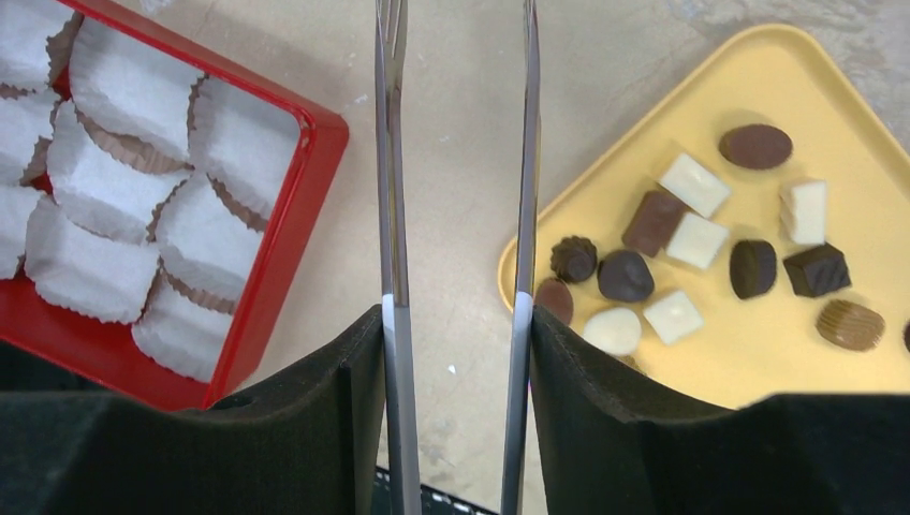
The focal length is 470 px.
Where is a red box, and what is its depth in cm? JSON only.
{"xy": [89, 346], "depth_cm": 29.5}
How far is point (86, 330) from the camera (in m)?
0.30
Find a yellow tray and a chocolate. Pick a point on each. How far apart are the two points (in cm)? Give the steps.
Yellow tray: pixel (768, 79), depth ≈ 25.7 cm
Chocolate: pixel (649, 231), depth ≈ 26.8 cm
Difference in the image plane ≈ 10.5 cm
Depth difference = 26.8 − 25.7 = 1.1 cm
Total distance = √(difference in the image plane² + depth difference²) = √(10.5² + 1.1²) = 10.6 cm
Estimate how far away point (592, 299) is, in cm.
29.6
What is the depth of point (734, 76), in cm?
25.9
